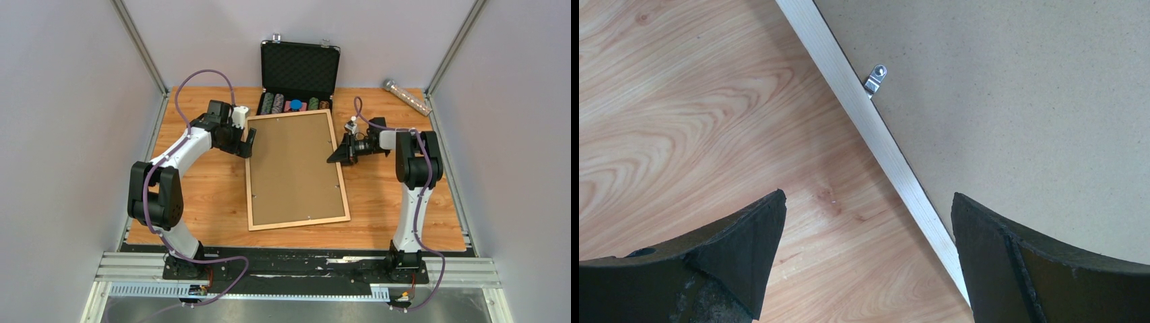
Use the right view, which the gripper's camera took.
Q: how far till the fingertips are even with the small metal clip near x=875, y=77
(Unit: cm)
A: 9.7 centimetres.
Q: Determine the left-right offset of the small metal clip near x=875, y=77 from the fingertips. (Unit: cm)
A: 0.5 centimetres to the right.
